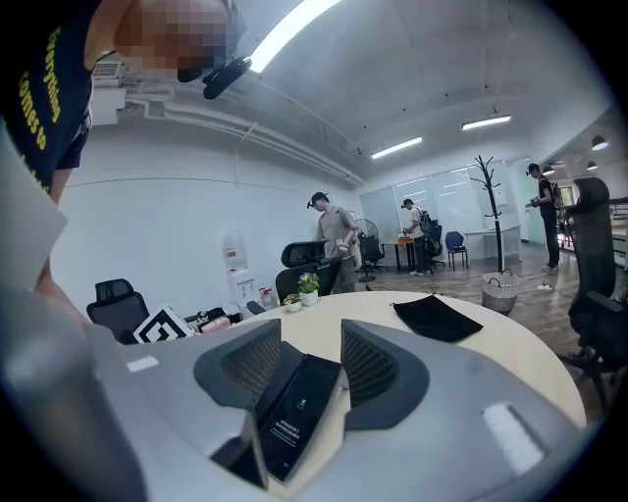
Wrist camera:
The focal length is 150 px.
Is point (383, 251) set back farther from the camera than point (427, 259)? Yes
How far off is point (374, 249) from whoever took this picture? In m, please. 3.91
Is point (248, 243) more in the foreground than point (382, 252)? Yes
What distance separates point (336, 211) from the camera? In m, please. 1.80
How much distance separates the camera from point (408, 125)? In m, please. 2.66
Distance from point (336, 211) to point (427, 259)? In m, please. 2.56
